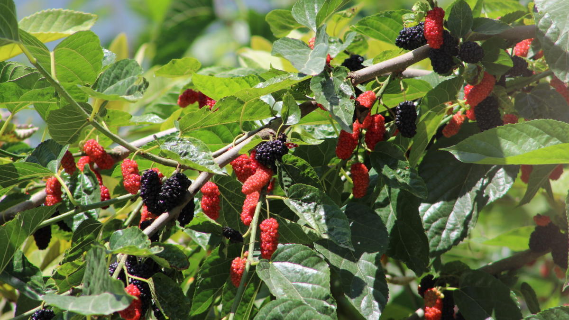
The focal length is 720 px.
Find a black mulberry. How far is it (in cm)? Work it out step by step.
Location: (406, 119)
Edge pixels: (404, 101), (408, 137)
Apparent size = sqrt((408 - 404)^2 + (137 - 101)^2) = 36 px
Actual size ≈ 2.1 cm
Depth = focal length * actual size / apparent size = 720 * 2.1 / 36 = 42.0 cm
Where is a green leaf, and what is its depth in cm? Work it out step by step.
Location: (225, 114)
Edge pixels: (179, 123), (267, 105)
Apparent size = sqrt((267 - 179)^2 + (123 - 105)^2) = 90 px
Actual size ≈ 5.2 cm
Depth = focal length * actual size / apparent size = 720 * 5.2 / 90 = 41.6 cm
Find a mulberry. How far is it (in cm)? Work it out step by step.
Location: (151, 191)
Edge pixels: (148, 170), (153, 214)
Apparent size = sqrt((153 - 148)^2 + (214 - 170)^2) = 44 px
Actual size ≈ 2.4 cm
Depth = focal length * actual size / apparent size = 720 * 2.4 / 44 = 39.3 cm
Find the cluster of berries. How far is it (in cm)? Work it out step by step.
Location: (195, 98)
Edge pixels: (178, 96), (216, 101)
Apparent size = sqrt((216 - 178)^2 + (101 - 96)^2) = 38 px
Actual size ≈ 2.9 cm
Depth = focal length * actual size / apparent size = 720 * 2.9 / 38 = 54.9 cm
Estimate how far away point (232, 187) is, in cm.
42.2
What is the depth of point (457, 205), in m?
0.460
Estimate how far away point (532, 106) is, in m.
0.474
